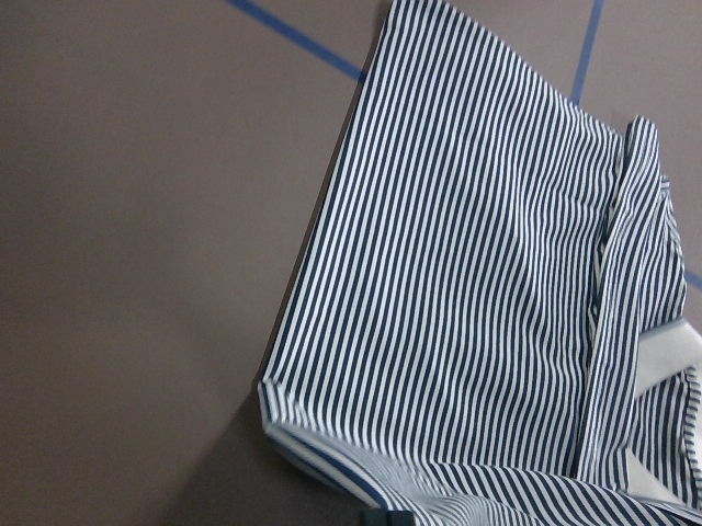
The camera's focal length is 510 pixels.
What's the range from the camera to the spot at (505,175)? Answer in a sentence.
That's 38.3 centimetres.
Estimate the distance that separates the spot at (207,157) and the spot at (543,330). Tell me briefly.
Around 26.3 centimetres.
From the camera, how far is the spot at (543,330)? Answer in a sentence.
The depth is 37.4 centimetres.
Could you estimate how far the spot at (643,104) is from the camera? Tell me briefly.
Depth: 47.0 centimetres.
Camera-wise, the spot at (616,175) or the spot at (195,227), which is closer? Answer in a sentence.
It looks like the spot at (195,227) is nearer.
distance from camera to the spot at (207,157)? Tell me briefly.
About 31.5 centimetres.
